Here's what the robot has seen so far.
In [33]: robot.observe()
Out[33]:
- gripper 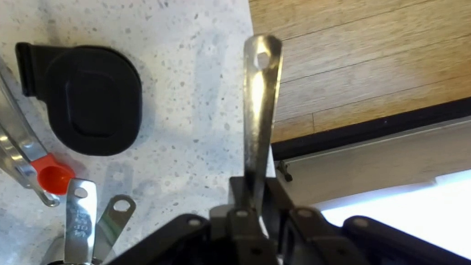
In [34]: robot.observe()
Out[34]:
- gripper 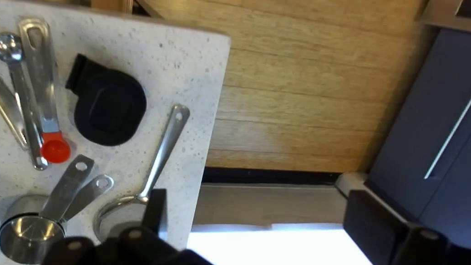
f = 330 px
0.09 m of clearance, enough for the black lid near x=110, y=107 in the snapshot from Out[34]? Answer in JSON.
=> {"answer": true}
